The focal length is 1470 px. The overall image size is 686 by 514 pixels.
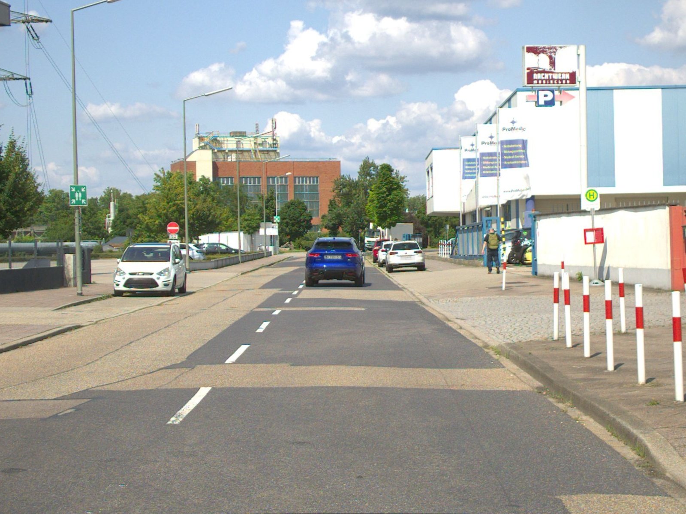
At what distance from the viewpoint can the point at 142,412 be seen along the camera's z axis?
45.6 ft

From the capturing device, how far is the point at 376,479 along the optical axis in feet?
32.0

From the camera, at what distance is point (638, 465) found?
10.7m

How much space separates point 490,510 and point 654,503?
42.2 inches

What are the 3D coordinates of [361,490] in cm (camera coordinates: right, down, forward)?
(12, 149, 943)

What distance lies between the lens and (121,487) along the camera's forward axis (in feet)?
31.9

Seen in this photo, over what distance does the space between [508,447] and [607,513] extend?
8.91 feet

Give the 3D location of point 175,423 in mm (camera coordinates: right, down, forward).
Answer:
(-1488, 1472, 13037)

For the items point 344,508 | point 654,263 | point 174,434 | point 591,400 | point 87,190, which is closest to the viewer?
point 344,508

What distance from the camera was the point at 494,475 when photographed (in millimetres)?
10067

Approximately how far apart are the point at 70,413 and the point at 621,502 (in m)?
6.61

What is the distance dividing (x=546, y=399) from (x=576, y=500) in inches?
241

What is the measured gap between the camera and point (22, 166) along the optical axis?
49566 mm

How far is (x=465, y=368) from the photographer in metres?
18.3

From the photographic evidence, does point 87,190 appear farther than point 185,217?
No

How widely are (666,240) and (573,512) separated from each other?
28420 mm

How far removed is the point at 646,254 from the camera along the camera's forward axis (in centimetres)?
3785

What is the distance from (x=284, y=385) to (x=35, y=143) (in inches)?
1409

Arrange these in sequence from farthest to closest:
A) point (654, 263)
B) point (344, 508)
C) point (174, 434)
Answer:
1. point (654, 263)
2. point (174, 434)
3. point (344, 508)

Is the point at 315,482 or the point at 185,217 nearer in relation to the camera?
the point at 315,482

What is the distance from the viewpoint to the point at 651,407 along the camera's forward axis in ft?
42.9

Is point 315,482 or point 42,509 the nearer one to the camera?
point 42,509

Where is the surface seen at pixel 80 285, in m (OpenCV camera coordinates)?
(-8.74, 0.95, 49.05)
